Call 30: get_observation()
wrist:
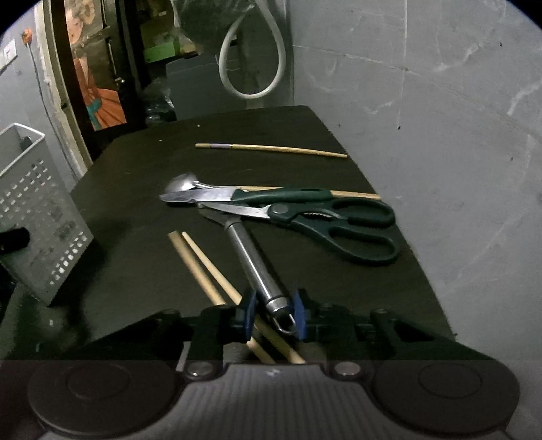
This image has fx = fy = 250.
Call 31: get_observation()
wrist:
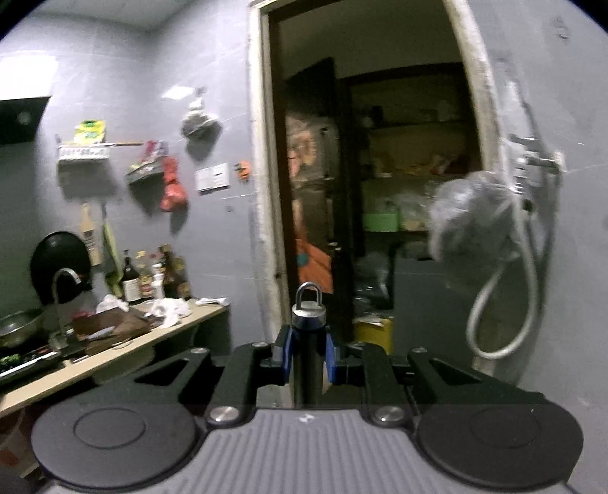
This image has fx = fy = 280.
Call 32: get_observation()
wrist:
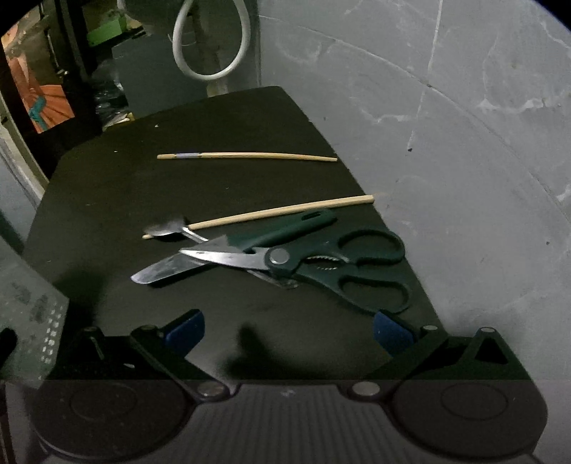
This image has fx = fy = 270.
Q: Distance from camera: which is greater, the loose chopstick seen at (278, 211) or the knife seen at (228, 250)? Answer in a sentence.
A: The loose chopstick, it's more distant.
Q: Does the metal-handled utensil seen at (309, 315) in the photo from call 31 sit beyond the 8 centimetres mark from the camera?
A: yes
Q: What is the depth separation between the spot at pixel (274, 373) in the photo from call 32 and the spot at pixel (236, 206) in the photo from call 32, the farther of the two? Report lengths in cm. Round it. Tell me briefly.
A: 9 centimetres, approximately.
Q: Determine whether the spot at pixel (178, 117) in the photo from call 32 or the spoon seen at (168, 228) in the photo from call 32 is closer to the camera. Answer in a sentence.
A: The spoon seen at (168, 228) in the photo from call 32 is closer to the camera.
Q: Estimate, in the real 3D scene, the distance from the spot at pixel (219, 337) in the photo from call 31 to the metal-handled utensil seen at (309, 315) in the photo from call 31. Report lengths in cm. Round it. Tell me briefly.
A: Looks like 119 centimetres.
